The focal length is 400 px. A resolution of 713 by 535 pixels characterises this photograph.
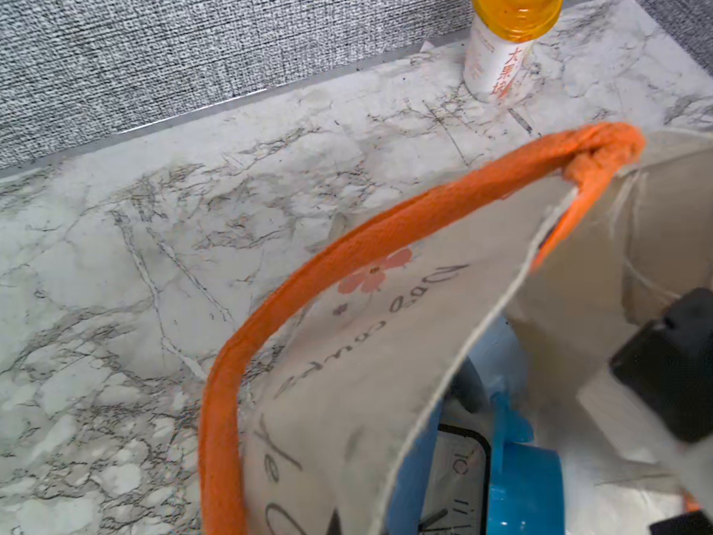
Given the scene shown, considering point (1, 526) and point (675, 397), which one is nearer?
point (675, 397)

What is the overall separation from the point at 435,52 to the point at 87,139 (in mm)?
434

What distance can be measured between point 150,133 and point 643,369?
0.499m

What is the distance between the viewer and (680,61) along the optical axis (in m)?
0.563

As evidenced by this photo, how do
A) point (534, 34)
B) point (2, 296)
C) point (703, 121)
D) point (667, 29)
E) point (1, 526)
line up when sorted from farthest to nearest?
1. point (667, 29)
2. point (703, 121)
3. point (534, 34)
4. point (2, 296)
5. point (1, 526)

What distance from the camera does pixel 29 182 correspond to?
1.400 ft

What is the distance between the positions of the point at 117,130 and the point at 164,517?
1.286 ft

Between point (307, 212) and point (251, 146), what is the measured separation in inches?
4.13

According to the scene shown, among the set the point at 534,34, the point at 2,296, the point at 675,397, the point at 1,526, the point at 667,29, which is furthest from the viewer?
the point at 667,29

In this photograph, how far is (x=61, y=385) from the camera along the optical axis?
33.7 centimetres

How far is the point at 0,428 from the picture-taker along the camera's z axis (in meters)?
0.319

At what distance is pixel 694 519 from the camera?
0.173 metres

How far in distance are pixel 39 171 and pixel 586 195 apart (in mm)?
524

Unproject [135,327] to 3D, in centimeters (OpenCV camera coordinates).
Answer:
(-20.5, 5.4, 36.3)

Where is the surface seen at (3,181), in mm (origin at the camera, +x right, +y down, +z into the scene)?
(-375, -84, 425)

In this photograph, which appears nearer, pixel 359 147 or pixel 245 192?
pixel 245 192

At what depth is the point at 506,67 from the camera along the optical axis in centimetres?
47.2

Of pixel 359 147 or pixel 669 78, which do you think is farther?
pixel 669 78

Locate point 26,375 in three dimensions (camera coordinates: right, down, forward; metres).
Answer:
(-0.290, 0.089, 0.339)

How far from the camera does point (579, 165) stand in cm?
10.7

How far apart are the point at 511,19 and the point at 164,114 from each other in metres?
0.398

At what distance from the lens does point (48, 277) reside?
1.247ft

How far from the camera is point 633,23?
0.591 m
